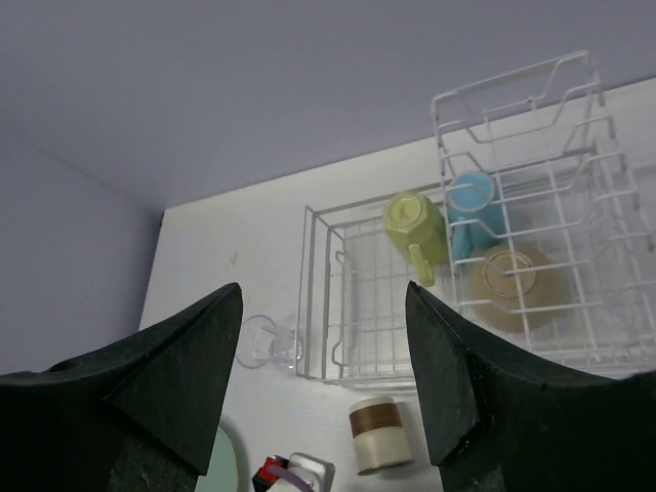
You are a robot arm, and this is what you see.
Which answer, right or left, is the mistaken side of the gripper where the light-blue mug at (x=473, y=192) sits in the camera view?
left
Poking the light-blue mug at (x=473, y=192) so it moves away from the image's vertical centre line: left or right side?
left
